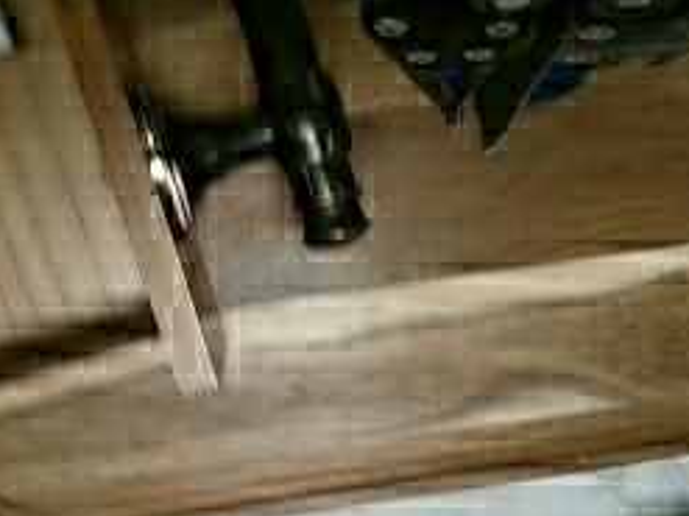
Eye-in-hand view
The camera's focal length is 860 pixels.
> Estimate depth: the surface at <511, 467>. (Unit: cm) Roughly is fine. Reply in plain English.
The image puts the surface at <511, 467> at a depth of 37 cm.
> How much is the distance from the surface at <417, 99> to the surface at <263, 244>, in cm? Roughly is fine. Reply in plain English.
distance from the surface at <417, 99> to the surface at <263, 244> is roughly 9 cm
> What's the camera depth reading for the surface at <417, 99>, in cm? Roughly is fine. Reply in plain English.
The surface at <417, 99> appears at a camera distance of 35 cm.
